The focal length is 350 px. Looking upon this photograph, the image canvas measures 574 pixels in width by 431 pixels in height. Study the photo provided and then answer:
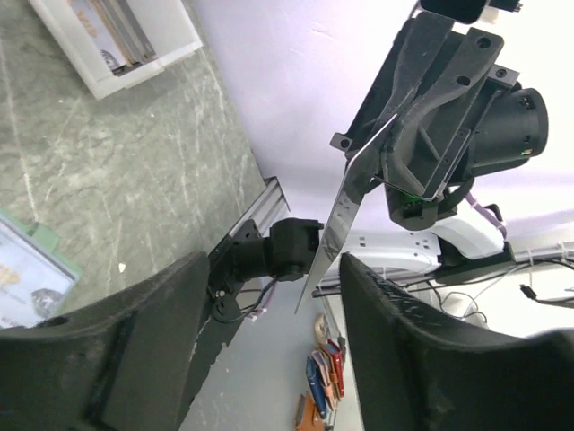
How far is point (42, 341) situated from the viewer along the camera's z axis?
4.8 cm

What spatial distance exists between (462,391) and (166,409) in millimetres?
89

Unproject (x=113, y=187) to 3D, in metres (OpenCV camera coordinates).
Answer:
(-0.194, -0.034, 0.392)

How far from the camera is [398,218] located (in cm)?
35.6

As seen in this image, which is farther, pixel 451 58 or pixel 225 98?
pixel 225 98

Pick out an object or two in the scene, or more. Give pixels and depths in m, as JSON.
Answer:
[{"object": "white tray", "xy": [117, 41], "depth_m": 0.411}, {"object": "card", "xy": [32, 274], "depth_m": 0.281}]

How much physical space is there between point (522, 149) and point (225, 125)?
19.86 inches

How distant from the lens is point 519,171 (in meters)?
0.67

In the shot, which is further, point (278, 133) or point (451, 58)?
point (278, 133)

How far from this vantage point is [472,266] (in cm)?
50.8

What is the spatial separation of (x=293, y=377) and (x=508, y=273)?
51.0cm

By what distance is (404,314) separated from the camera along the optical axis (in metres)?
0.08

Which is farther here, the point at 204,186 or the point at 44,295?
the point at 204,186

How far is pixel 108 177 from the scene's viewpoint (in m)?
0.39

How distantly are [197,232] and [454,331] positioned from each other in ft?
1.56

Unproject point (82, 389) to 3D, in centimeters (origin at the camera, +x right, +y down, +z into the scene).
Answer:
(-3.5, 2.9, 5.9)

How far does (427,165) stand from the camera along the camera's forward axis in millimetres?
208

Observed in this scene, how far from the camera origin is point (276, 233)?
519 millimetres
